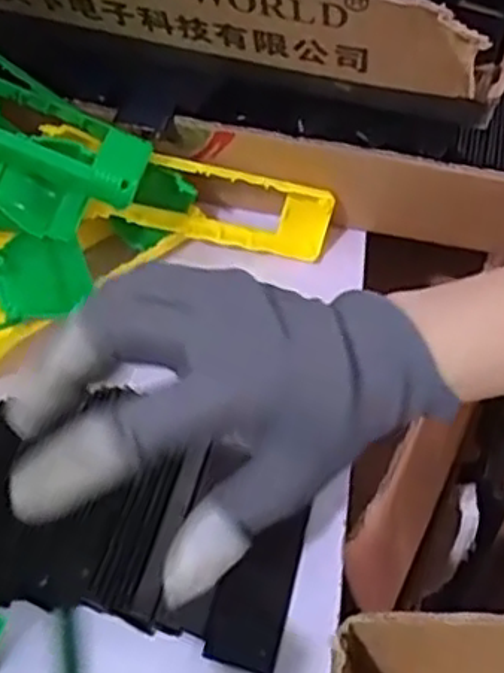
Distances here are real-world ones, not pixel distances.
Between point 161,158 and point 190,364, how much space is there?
0.18 meters

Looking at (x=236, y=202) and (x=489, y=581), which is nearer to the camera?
(x=236, y=202)

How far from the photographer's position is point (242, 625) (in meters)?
0.36

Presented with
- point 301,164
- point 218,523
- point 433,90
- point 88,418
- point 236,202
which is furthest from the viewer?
point 236,202

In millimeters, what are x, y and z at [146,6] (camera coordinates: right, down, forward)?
(-53, -166, 406)

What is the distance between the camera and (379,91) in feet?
1.37

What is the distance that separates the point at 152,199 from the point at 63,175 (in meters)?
0.07

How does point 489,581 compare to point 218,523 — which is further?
point 489,581

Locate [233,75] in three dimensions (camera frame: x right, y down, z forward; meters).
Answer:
(-0.010, -0.142, 0.441)

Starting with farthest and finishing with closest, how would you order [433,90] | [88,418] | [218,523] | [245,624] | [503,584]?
[503,584]
[433,90]
[245,624]
[218,523]
[88,418]

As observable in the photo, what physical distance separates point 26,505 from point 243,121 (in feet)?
0.86

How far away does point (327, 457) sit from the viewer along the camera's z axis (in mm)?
311

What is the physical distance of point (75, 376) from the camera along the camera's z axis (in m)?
0.28

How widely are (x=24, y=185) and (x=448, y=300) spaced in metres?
0.22

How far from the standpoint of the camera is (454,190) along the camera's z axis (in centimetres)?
43.6

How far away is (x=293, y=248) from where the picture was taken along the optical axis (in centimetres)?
47.4

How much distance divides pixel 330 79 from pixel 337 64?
14 mm

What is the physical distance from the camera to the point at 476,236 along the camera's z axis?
461 millimetres

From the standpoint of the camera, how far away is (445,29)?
35.0 cm

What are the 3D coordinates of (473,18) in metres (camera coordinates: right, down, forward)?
(0.135, -0.194, 0.485)

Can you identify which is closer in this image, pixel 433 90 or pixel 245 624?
pixel 245 624

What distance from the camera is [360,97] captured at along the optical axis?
1.401 ft

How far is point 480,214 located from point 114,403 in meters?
0.26
